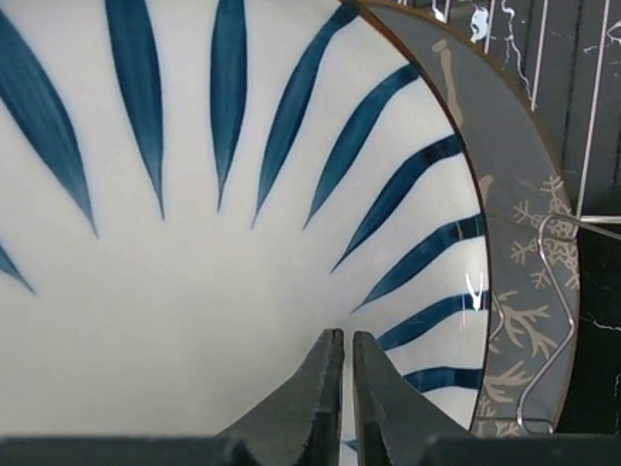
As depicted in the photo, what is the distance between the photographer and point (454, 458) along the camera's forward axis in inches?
1.25

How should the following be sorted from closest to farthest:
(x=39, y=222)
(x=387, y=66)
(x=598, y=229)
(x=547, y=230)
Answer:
(x=39, y=222) < (x=387, y=66) < (x=547, y=230) < (x=598, y=229)

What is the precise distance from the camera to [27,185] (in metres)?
0.111

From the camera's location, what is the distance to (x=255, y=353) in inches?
5.77

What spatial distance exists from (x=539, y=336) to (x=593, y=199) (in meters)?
0.081

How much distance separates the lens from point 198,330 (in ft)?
0.451

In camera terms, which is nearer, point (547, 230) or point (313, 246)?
point (313, 246)

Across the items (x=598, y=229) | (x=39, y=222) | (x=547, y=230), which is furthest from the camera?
(x=598, y=229)

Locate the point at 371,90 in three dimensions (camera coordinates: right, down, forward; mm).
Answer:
(15, -35, 138)

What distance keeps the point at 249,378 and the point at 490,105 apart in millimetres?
144

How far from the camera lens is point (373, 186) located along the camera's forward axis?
149mm

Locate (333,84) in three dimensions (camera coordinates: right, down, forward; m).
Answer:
(0.006, -0.035, 0.133)

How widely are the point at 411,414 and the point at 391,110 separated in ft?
0.270

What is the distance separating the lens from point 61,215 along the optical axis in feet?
0.379

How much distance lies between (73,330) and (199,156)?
4.6 cm

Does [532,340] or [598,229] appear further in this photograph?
[598,229]

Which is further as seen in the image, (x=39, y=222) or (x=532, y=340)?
(x=532, y=340)

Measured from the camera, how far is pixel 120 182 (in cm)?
12.0

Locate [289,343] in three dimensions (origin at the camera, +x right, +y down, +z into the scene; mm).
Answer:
(-6, 30, 151)

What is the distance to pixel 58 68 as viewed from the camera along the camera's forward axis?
107 mm

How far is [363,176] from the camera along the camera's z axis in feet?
0.480

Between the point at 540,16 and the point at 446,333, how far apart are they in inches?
8.88

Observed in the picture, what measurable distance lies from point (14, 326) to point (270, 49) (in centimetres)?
7.8
